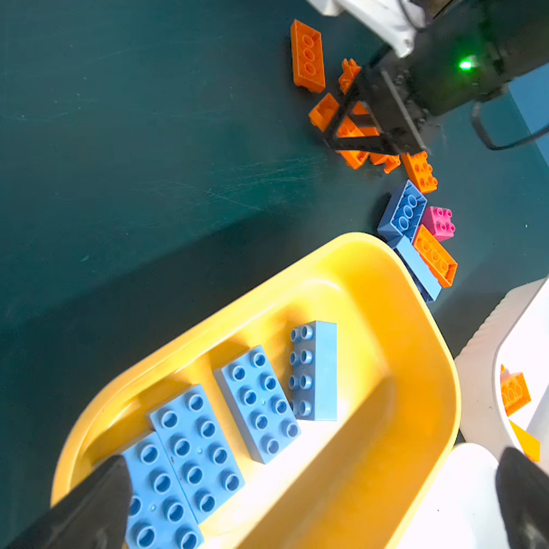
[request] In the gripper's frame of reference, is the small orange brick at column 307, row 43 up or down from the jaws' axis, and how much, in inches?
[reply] 4.1 up
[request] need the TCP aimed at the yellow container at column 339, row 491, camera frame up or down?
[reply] down
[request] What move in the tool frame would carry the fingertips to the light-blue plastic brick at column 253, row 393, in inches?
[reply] 1.4 left, then 3.5 down, then 4.4 forward
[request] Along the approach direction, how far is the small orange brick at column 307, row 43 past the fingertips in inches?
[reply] 13.8
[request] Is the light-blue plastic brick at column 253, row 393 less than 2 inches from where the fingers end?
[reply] no
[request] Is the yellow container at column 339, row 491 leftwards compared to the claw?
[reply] no
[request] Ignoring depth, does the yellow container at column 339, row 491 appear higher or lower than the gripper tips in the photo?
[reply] lower
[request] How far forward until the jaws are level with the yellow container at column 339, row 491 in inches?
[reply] 4.2
